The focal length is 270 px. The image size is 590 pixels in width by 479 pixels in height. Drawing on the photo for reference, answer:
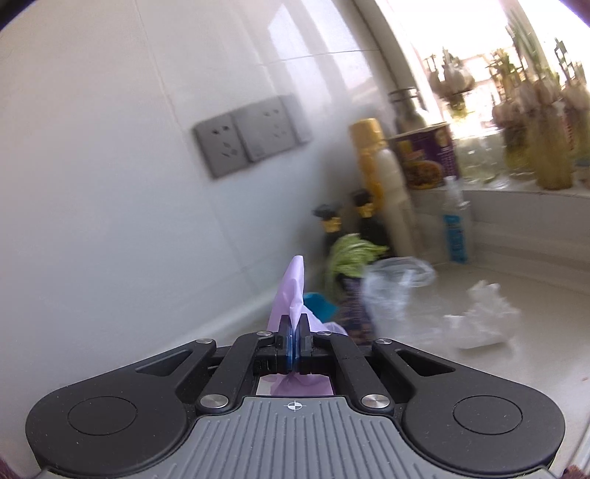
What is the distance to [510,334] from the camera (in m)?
0.213

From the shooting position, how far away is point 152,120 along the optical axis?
1.059 ft

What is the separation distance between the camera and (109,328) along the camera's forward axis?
0.338 meters

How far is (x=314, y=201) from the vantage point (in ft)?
1.451

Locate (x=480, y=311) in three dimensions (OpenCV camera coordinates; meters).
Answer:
(0.181, 0.059, 0.227)

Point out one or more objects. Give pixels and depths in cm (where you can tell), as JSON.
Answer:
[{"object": "blue scrap", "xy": [319, 304], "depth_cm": 34.9}, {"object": "clear plastic bag", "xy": [395, 291]}, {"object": "purple cup-noodle tub", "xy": [428, 155], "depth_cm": 39.6}, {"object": "small spray bottle", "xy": [455, 225], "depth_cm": 35.1}, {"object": "windowsill", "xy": [519, 185], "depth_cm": 27.7}, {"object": "lilac disposable glove", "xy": [293, 287]}]

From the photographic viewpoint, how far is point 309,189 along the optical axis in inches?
17.20

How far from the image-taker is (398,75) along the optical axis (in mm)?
457

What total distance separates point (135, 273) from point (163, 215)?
0.095 m

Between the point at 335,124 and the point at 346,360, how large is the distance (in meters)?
0.446

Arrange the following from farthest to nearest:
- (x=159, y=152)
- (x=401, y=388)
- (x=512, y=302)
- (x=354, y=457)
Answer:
(x=159, y=152), (x=512, y=302), (x=401, y=388), (x=354, y=457)

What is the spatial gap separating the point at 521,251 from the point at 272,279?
37.9cm

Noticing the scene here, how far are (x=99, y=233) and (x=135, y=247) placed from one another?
61mm

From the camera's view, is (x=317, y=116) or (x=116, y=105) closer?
(x=116, y=105)

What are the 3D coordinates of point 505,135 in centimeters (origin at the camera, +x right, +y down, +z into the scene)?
(29.6, -16.8, 28.4)

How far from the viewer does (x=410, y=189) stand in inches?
17.36

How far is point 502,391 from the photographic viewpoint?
0.159 feet

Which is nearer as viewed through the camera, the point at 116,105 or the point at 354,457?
the point at 354,457
